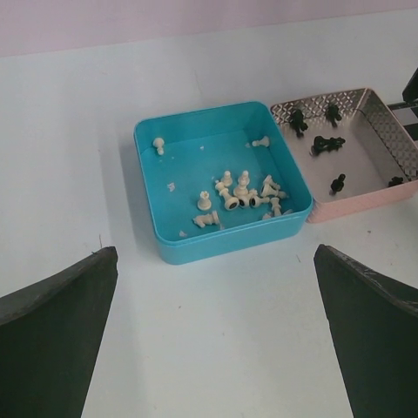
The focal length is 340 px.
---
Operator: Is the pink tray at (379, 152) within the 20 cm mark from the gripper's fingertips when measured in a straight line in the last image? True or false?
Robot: False
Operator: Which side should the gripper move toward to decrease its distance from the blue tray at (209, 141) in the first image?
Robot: Left
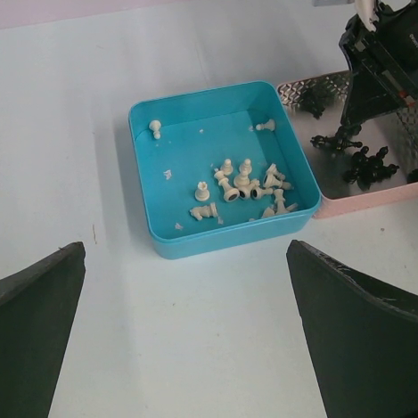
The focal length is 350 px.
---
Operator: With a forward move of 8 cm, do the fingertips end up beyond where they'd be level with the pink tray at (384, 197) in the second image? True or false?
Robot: False
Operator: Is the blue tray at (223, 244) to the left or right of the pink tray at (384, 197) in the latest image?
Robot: Left
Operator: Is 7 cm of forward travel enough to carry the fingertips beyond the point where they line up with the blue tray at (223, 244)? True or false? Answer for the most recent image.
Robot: False
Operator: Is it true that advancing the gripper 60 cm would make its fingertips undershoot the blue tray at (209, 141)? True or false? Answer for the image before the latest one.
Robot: False
